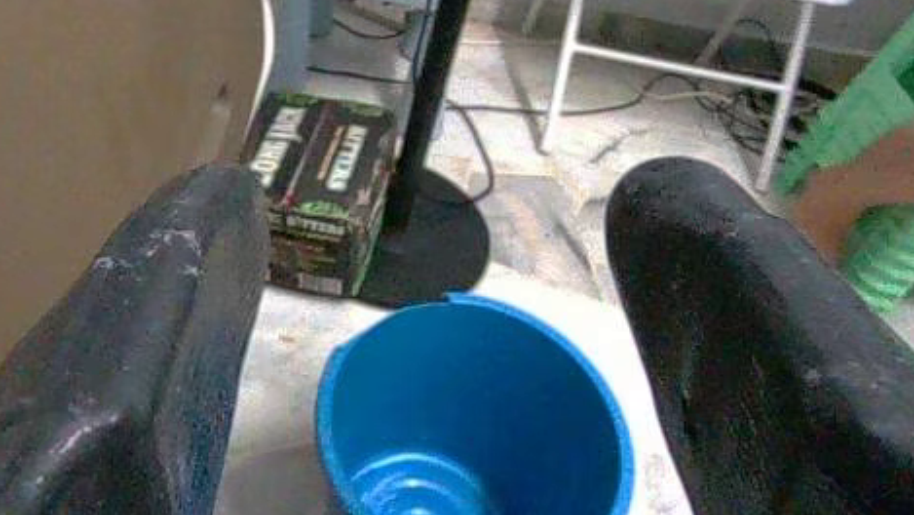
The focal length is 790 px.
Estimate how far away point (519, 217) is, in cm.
124.6
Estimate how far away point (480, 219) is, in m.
1.20
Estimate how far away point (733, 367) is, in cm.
7.0
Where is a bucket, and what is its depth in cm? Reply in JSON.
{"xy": [472, 437], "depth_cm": 87.6}
